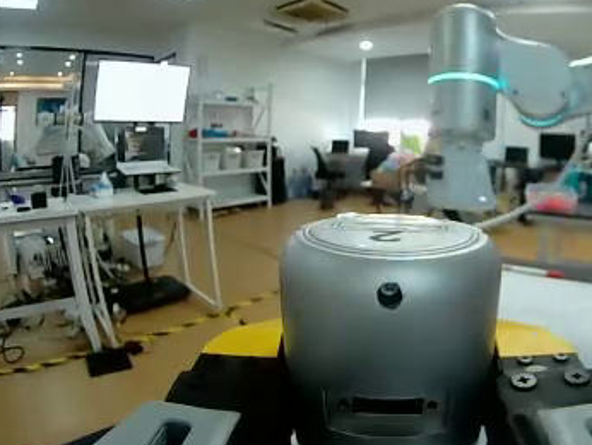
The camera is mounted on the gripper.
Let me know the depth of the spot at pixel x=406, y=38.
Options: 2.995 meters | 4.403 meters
4.403 meters

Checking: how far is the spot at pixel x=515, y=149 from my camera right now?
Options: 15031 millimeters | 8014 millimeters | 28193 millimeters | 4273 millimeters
4273 millimeters

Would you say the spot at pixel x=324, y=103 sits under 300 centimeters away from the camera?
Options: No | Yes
No

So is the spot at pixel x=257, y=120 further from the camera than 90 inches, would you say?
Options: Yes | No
Yes

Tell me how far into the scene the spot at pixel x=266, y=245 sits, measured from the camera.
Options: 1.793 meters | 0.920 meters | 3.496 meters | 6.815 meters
3.496 meters

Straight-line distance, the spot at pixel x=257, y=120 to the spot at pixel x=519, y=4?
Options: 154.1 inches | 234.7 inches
154.1 inches

